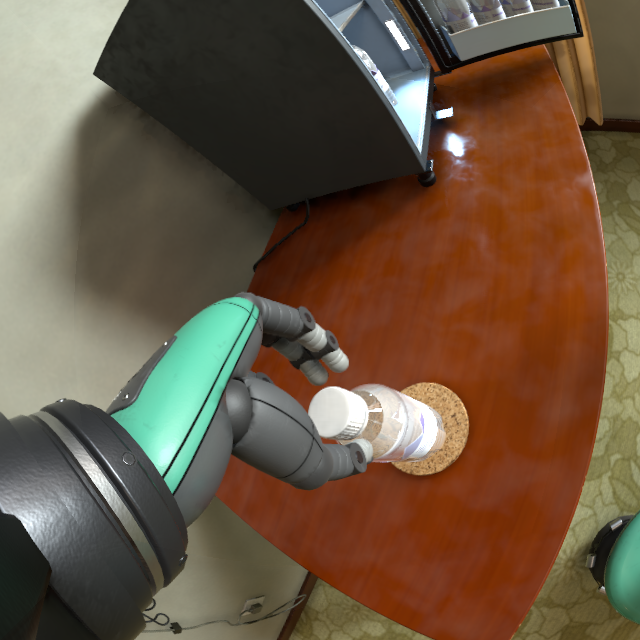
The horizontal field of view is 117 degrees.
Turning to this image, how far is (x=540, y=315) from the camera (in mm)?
271

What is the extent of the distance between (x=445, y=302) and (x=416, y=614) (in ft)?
1.171

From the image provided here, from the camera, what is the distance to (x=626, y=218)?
751 mm

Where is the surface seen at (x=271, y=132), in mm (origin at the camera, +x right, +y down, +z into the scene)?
(-72, -277, 403)

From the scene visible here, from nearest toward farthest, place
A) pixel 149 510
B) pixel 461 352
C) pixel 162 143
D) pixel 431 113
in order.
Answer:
pixel 149 510 → pixel 461 352 → pixel 431 113 → pixel 162 143

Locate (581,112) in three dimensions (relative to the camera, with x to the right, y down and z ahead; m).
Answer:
(1.141, -0.906, 0.806)

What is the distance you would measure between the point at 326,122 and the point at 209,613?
4.038 feet

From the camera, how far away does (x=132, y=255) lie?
1.560 ft

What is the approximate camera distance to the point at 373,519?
0.293 meters

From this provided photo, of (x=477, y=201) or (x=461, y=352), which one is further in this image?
(x=477, y=201)

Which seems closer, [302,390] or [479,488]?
[479,488]

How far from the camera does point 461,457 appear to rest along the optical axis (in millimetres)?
269

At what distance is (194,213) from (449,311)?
19.38 inches

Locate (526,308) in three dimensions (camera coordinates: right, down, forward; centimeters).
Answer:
(21.9, -1.2, 28.3)

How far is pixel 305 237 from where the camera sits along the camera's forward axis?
22.05 inches

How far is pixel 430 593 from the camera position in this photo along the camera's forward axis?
218 mm

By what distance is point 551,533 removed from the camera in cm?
18.2

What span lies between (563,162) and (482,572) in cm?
49.8

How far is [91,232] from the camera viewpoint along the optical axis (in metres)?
0.413

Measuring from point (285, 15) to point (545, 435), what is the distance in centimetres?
49.4

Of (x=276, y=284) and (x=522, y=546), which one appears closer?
(x=522, y=546)

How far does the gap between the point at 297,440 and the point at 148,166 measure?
0.578 m

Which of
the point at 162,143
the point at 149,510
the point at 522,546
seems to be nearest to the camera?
the point at 149,510
